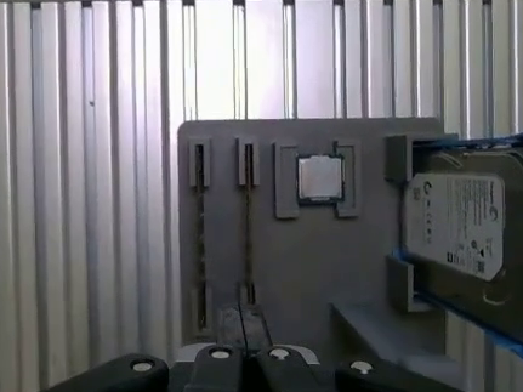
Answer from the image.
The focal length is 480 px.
Question: More than 51 mm wide: is that true of the small square silver-topped chip?
Answer: No

